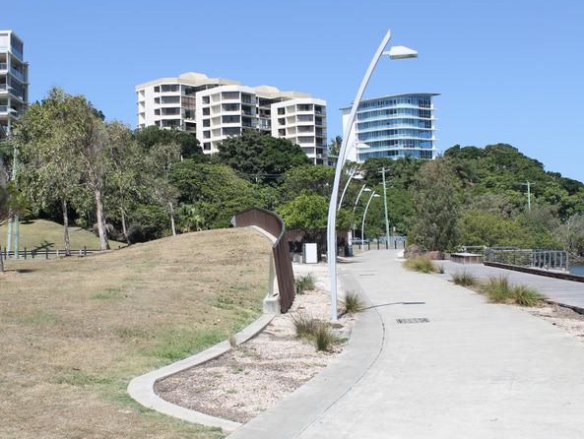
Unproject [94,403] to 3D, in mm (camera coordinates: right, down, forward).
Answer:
(-2041, 1894, 7584)

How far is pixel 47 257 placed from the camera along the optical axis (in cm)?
4843

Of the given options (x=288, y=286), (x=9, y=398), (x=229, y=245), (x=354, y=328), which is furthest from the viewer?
(x=229, y=245)

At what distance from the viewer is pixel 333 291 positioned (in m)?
15.5

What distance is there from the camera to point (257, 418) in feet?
23.6

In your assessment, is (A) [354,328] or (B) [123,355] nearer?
(B) [123,355]

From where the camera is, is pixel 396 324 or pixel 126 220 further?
pixel 126 220

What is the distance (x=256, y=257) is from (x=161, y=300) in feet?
51.3

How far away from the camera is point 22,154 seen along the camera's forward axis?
63.0m

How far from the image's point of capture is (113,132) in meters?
58.6

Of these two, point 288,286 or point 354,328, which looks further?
point 288,286

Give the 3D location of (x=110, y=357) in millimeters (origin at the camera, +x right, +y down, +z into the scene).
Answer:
(-2471, 1887, 10031)

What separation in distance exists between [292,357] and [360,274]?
2316 centimetres

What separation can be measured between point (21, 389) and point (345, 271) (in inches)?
1168

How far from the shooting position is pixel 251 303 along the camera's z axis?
1806cm

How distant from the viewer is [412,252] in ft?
175

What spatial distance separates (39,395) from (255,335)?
230 inches

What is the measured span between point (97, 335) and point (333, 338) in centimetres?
383

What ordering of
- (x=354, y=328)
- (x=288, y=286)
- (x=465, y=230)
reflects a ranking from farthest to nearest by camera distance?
(x=465, y=230), (x=288, y=286), (x=354, y=328)

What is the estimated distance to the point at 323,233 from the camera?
180 feet

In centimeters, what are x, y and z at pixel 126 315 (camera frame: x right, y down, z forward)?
(-305, 177, 1356)

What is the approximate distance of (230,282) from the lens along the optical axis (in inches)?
885

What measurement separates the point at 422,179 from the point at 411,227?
4.32m
